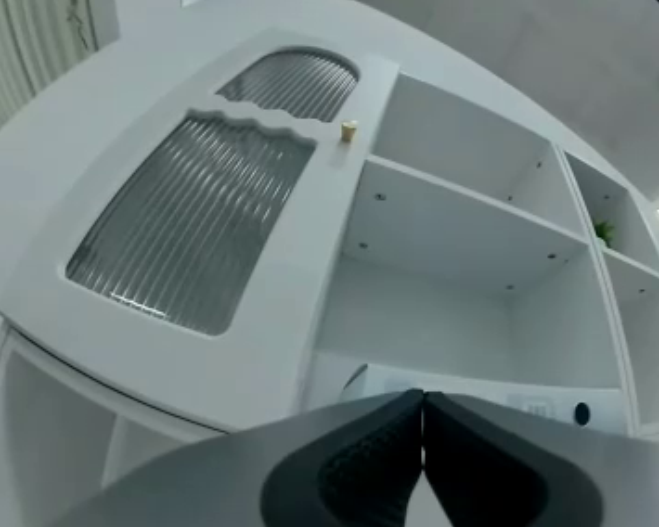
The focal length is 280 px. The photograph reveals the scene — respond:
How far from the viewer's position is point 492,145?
1.752ft

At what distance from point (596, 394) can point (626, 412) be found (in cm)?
6.5

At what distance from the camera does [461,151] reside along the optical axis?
0.577 m

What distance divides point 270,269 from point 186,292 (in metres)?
0.075

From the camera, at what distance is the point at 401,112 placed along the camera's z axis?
1.812 ft

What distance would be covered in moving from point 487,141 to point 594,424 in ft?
1.919

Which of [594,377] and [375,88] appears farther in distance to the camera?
[375,88]

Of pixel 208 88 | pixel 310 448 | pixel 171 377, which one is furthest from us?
pixel 208 88

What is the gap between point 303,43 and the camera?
1.502 feet

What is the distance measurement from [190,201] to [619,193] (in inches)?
35.82

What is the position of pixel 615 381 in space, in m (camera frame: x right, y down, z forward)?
(0.352, 0.162, 0.222)

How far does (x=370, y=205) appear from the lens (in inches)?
15.83

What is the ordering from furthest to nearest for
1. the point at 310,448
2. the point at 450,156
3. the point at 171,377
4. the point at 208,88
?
the point at 450,156
the point at 208,88
the point at 171,377
the point at 310,448

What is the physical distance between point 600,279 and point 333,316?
44.1 cm

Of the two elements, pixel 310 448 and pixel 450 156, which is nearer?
pixel 310 448

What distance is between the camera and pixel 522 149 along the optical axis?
0.510 metres

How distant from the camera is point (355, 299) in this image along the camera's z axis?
501 mm

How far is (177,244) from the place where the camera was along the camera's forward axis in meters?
0.260

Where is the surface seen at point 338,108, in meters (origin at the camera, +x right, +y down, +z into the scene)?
(0.004, -0.222, 0.379)

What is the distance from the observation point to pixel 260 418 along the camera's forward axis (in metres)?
0.182

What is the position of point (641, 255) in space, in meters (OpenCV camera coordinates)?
(0.699, -0.016, 0.385)

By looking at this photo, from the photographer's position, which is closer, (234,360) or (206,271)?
(234,360)

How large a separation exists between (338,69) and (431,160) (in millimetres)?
314
